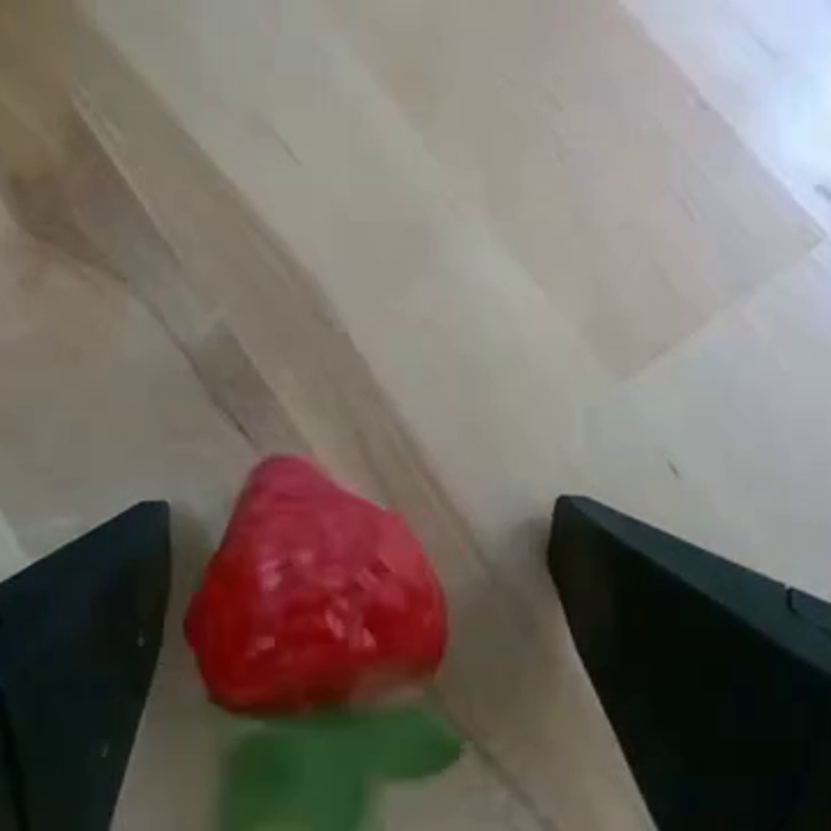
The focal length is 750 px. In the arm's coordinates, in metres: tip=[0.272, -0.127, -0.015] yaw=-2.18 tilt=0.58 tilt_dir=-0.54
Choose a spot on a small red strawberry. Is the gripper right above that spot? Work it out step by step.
Small red strawberry: at (317, 587)
Going straight down, the gripper lands at: (379, 539)
Error right in the picture ≈ -0.008 m
Error up in the picture ≈ -0.007 m
Picture right, in the arm's axes = (cos(yaw), sin(yaw)) = (cos(-2.18), sin(-2.18)) = (-0.572, -0.820)
Picture up, in the arm's axes = (-sin(yaw), cos(yaw)) = (0.820, -0.572)
Move = error right × picture right + error up × picture up = -0.008 × (-0.572, -0.820) + (-0.007) × (0.820, -0.572) = (-0.001, 0.011) m
Target = tip + move = (0.272, -0.127) + (-0.001, 0.011) = (0.271, -0.116) m
Distance to move = √((-0.001)² + 0.011²) = 0.011 m
Lined up (within 0.02 m)? 0.011 < 0.02, so yes
